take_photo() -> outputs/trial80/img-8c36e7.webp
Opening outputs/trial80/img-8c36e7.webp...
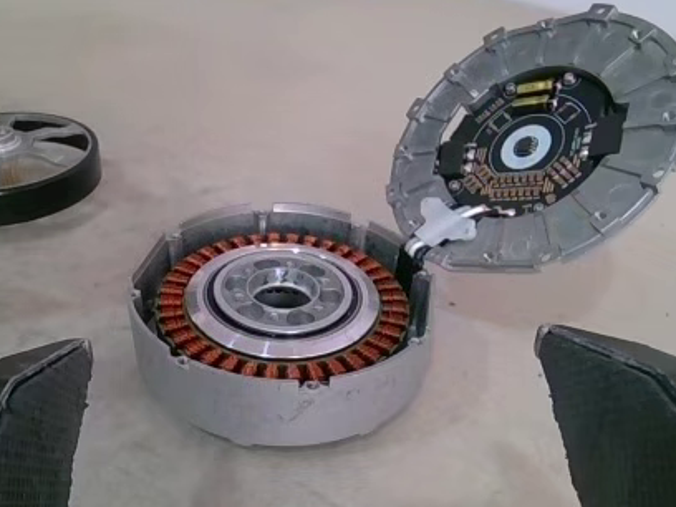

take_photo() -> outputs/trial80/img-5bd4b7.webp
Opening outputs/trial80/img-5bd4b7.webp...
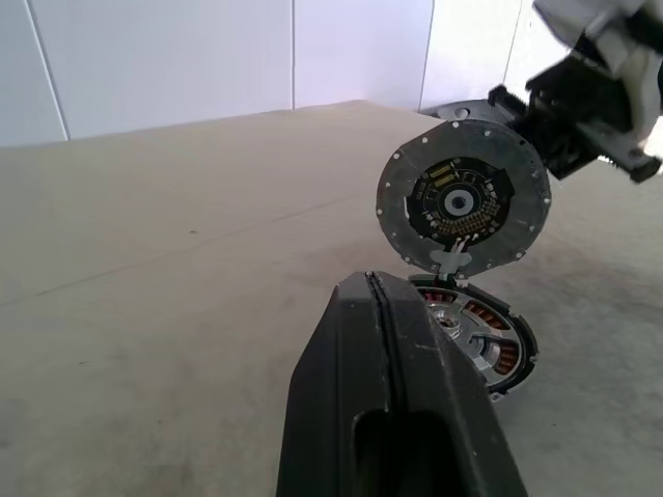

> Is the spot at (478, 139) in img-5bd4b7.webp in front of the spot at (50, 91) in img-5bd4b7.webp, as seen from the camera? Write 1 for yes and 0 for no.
1
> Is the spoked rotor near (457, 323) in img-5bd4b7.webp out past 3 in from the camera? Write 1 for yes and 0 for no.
1
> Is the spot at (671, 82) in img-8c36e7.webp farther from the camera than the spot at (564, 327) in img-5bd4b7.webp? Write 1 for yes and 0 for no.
0
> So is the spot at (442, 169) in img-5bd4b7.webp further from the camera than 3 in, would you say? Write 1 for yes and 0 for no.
1
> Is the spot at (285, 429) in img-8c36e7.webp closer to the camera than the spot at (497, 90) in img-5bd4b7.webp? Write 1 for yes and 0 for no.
1
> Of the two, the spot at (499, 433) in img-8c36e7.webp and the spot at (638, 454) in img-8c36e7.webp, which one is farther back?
the spot at (499, 433) in img-8c36e7.webp
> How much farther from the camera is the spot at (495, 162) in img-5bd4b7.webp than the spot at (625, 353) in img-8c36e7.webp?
3.3 in
